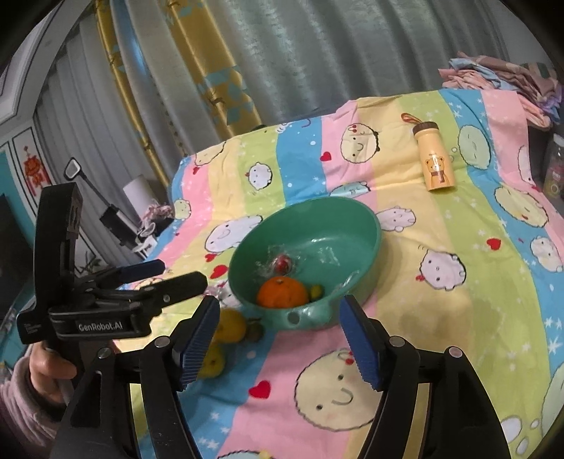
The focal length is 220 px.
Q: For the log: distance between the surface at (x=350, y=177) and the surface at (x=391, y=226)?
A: Approximately 19 centimetres
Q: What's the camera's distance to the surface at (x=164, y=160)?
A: Approximately 101 centimetres
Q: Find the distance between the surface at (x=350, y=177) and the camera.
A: Approximately 47 centimetres
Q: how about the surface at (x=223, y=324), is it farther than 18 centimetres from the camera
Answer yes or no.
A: Yes
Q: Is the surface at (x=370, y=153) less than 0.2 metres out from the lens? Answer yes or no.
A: No
